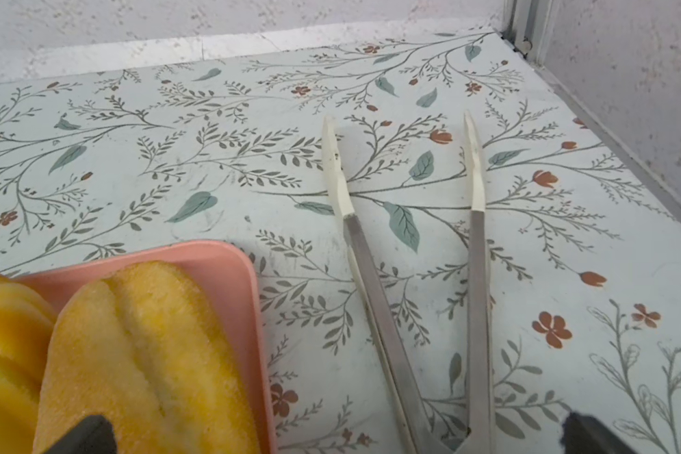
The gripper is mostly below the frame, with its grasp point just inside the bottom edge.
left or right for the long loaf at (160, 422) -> Left
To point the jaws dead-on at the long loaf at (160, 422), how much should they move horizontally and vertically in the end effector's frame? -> 0.055 metres to the left, 0.039 metres down
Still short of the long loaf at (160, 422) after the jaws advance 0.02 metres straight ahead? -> Yes
